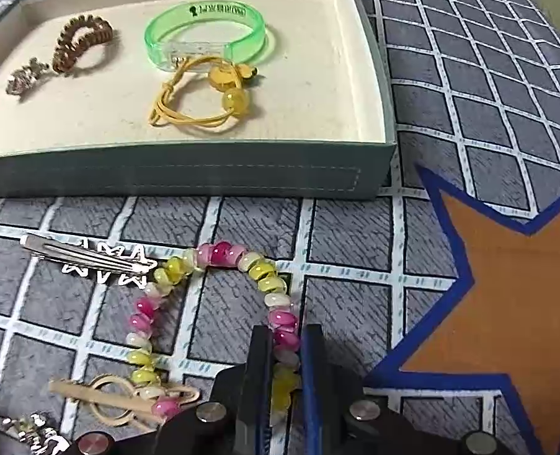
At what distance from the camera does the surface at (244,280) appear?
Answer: 14.3 cm
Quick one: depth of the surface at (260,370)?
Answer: 9.2 cm
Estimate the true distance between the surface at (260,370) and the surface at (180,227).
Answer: 8.1 cm
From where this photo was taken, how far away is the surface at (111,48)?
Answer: 22.4 cm
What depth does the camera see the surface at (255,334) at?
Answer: 11.0 cm
